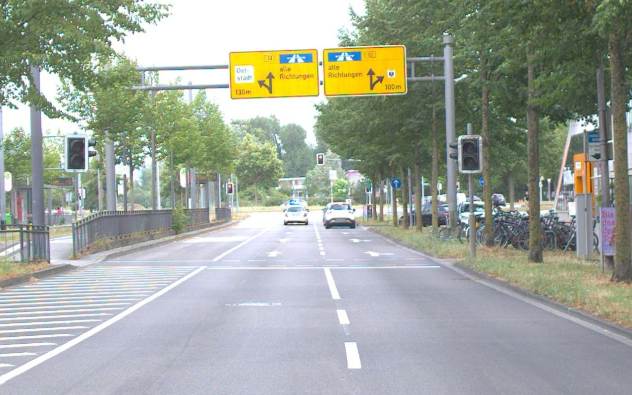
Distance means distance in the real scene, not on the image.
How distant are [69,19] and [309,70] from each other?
26795 millimetres

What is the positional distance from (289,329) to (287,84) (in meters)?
41.7

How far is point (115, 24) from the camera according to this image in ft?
116

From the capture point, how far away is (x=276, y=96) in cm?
6161

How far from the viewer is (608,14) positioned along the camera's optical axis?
3009cm

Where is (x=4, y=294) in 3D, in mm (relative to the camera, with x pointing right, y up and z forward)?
(-5242, -1624, 28604)

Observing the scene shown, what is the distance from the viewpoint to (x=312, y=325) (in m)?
21.1

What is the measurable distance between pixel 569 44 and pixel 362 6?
34908 mm

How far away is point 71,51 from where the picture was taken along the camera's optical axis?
35897 mm

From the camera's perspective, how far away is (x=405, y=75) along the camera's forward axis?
61.6 meters

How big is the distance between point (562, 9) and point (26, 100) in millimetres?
12039

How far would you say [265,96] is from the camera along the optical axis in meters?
61.6

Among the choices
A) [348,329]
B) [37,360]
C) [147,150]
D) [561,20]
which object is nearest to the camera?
[37,360]

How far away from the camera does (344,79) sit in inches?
2425

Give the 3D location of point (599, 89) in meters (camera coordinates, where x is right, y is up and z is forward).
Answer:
(5.89, 2.22, 35.51)

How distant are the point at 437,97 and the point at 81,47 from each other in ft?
111

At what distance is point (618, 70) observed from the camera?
98.3 ft

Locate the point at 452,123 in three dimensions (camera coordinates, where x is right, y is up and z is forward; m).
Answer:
(5.36, 2.88, 67.19)

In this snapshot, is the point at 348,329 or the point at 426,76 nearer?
the point at 348,329

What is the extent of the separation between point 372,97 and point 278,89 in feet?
23.8

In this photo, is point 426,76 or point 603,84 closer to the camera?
point 603,84

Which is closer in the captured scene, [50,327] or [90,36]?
[50,327]

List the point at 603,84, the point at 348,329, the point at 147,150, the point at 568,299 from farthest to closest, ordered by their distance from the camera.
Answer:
the point at 147,150 → the point at 603,84 → the point at 568,299 → the point at 348,329
